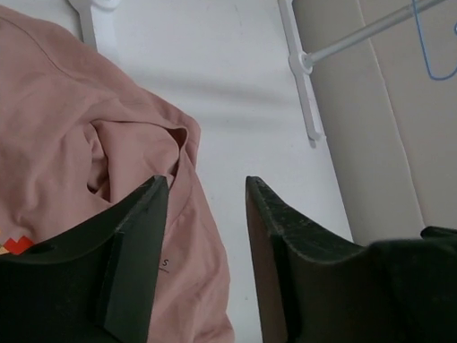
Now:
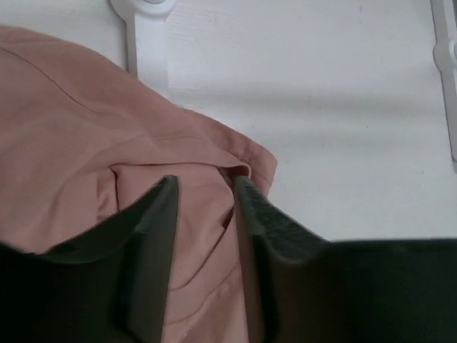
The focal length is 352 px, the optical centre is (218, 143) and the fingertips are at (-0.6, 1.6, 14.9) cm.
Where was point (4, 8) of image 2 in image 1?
out of view
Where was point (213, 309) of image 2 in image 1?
[176, 234]
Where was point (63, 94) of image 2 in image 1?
[50, 62]
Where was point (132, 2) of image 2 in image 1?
out of view
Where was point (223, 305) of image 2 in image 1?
[183, 231]
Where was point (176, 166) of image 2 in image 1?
[139, 124]
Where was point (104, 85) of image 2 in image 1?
[80, 59]
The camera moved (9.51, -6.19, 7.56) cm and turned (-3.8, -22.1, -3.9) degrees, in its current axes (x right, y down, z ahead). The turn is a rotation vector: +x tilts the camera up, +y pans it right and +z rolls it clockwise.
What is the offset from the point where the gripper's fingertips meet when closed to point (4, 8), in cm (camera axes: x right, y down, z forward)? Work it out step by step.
In image 1: out of view, so can't triangulate
Depth by eye ≈ 27.6 cm
Right of the camera ≈ -17.0 cm
Down from the camera ≈ -10.8 cm
Offset = (right, down, depth) − fingertips = (-17.0, -10.8, 27.6) − (-0.6, 1.6, 14.9) = (-16.4, -12.4, 12.7) cm
Would the fingertips close on that exact spot? no
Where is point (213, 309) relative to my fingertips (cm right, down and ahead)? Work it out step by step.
In image 1: (176, 234)
Lens distortion: small
Without the rotation = (176, 234) rotated by (3.8, 22.1, 3.9) degrees = (308, 213)
Parallax in y = 213 − 309 = -96 px
Pixels from centre = 213 − 143 = 70 px
Depth = (focal length × move down − pixels from centre × move ahead) / parallax = (352 × (-6.19) − 70 × 7.56) / (-96) = (-2178.88 − 529.2) / (-96) = -2708.08 / (-96) = 28.2 cm
Right of the camera = (x − centre x) × depth / focal length = (213 − 218) × 28.2 / 352 = -0.4 cm
Down from the camera = (y − centre y) × depth / focal length = (309 − 143) × 28.2 / 352 = 13.3 cm
Offset = (right, down, depth) − fingertips = (-0.4, 13.3, 28.2) − (-0.6, 1.6, 14.9) = (0.2, 11.7, 13.3) cm
Would the fingertips close on that exact spot? no
